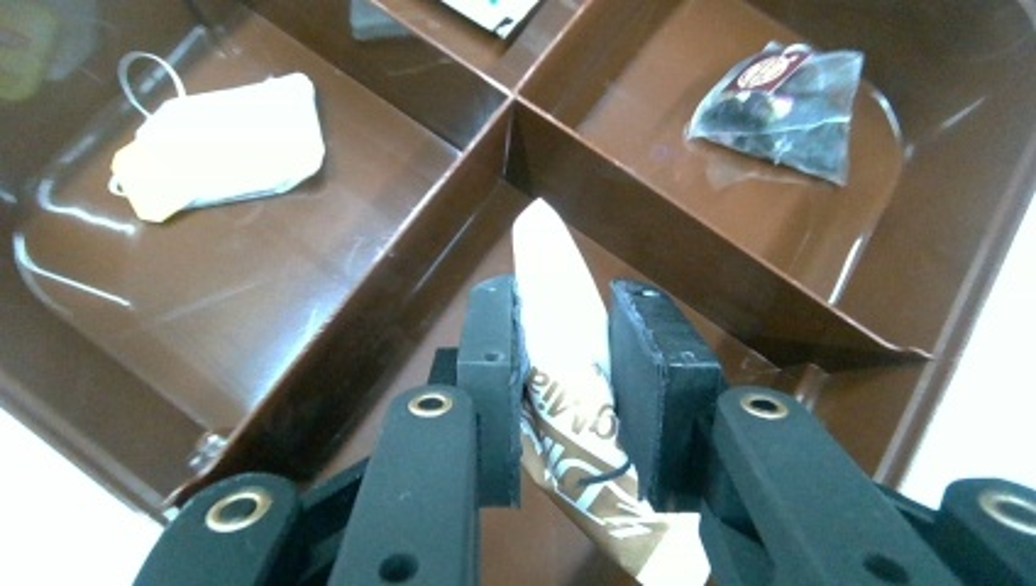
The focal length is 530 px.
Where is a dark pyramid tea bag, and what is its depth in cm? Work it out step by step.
Position in the image: (783, 108)
Edge pixels: (704, 97), (852, 119)
Apparent size = √((852 - 704)² + (119 - 97)²) = 150 px
Physical size ≈ 4.9 cm
Distance = focal length · physical size / apparent size = 530 · 4.9 / 150 = 17.3 cm
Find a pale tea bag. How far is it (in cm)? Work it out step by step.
Position in the image: (221, 145)
Edge pixels: (134, 135), (324, 152)
Apparent size = √((324 - 134)² + (152 - 135)²) = 191 px
Physical size ≈ 6.2 cm
Distance = focal length · physical size / apparent size = 530 · 6.2 / 191 = 17.2 cm
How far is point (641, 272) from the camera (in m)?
0.181
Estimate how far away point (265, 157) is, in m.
0.174
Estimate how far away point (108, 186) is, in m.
0.173
